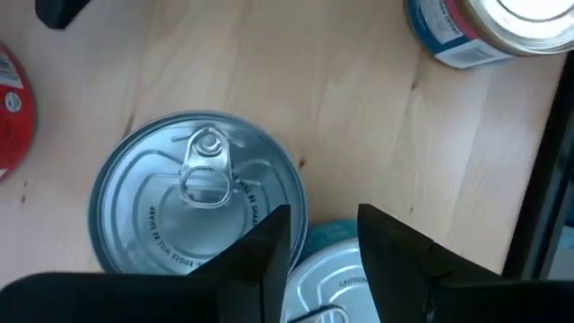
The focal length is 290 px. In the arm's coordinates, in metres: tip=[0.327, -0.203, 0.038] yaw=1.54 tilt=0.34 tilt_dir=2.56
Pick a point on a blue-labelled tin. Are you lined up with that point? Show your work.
Blue-labelled tin: at (336, 274)
Going straight down, the gripper lands at: (294, 196)
Offset right in the image ≈ 0.012 m
Offset up in the image ≈ -0.030 m
Image right, in the arm's axes = (cos(yaw), sin(yaw)) = (cos(1.54), sin(1.54)) = (0.031, 1.000)
Image up, in the arm's axes = (-sin(yaw), cos(yaw)) = (-1.000, 0.031)
Move = offset right × image right + offset up × image up = 0.012 × (0.031, 1.000) + (-0.030) × (-1.000, 0.031) = (0.030, 0.011) m
New position = tip + move = (0.327, -0.203) + (0.030, 0.011) = (0.357, -0.192) m
Distance to move = √(0.030² + 0.011²) = 0.032 m
Lined up (within 0.02 m)? 0.032 ≥ 0.02, so no
